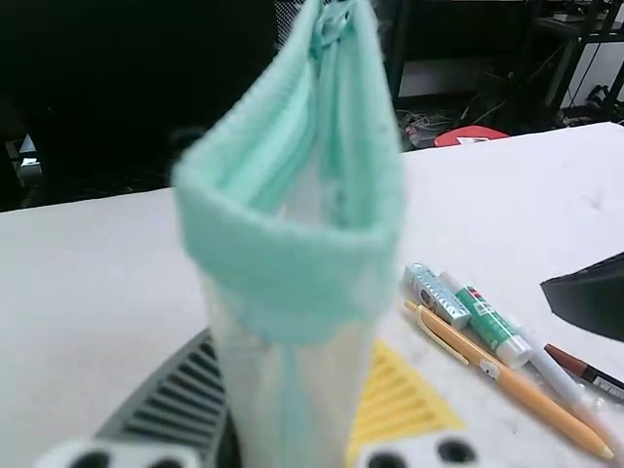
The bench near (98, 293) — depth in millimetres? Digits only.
325
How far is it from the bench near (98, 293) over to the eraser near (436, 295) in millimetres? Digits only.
247
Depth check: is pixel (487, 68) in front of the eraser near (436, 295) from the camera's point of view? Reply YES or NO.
NO
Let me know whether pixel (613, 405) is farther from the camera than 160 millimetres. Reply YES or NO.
YES
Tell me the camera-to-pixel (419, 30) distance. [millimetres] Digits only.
2180
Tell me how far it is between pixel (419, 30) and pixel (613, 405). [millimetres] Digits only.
2235
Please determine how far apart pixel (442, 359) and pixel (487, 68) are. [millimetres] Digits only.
2712
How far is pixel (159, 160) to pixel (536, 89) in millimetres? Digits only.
2460
